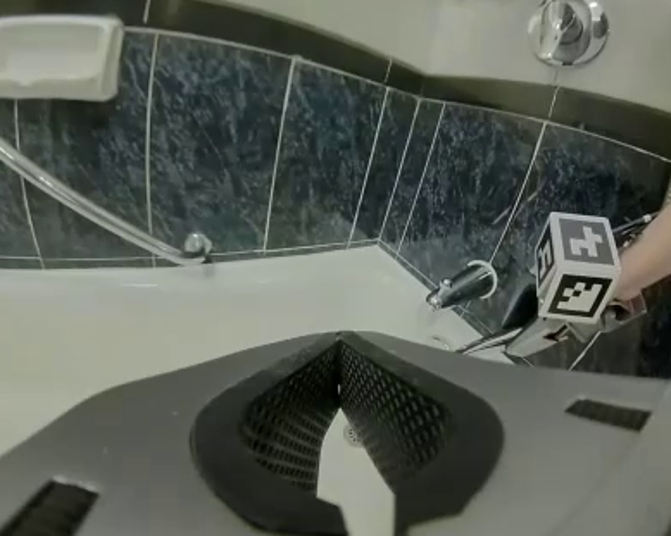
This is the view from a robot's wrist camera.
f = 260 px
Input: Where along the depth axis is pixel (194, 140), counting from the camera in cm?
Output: 37
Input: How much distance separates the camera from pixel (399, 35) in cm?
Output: 40
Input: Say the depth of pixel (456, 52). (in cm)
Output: 41
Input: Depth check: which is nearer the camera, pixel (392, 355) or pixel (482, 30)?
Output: pixel (392, 355)
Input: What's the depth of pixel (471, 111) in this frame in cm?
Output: 43
